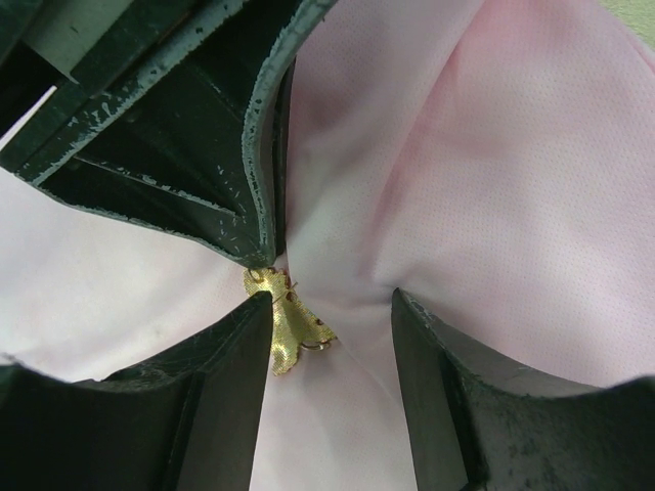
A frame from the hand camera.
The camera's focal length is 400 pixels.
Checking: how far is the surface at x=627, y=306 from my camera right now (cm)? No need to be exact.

Close to 13 cm.

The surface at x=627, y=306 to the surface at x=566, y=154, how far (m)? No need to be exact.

Around 0.05 m.

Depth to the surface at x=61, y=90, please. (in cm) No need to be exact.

It's 7 cm away.

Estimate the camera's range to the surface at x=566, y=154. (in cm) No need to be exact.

I'd say 13 cm.

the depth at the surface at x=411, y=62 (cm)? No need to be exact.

13 cm.

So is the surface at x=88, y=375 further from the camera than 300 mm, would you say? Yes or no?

no

